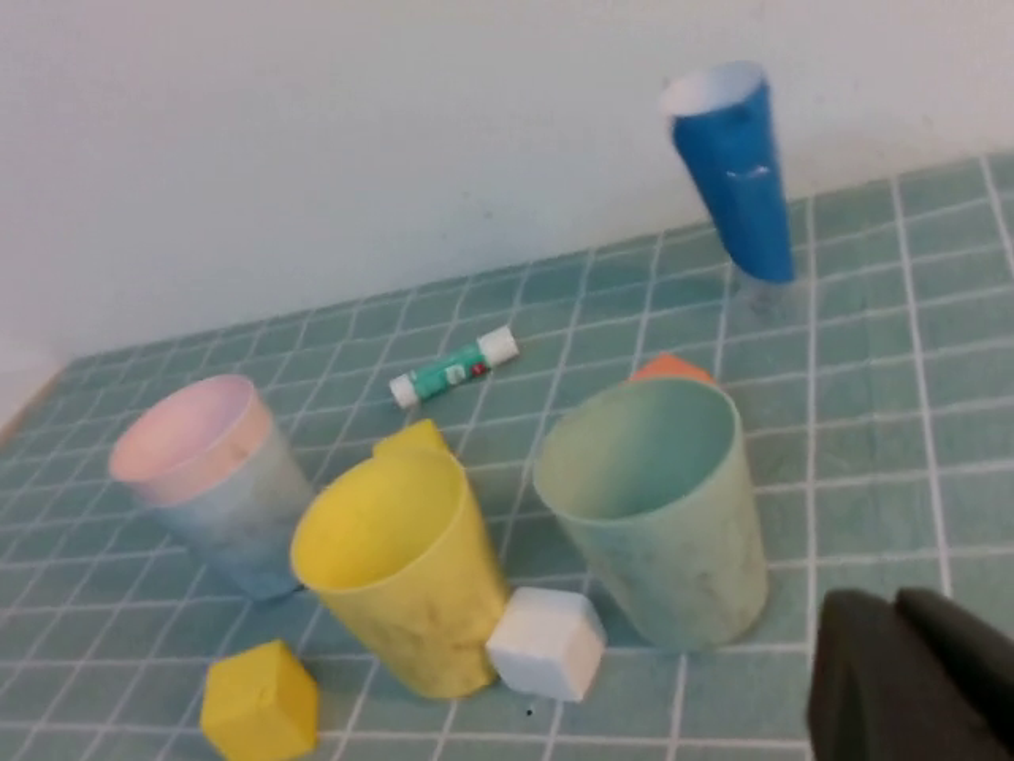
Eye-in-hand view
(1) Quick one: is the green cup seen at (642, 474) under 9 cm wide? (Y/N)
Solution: Y
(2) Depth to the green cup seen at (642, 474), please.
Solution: About 39.8 cm from the camera.
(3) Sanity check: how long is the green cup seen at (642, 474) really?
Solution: Around 10.5 cm, longest side.
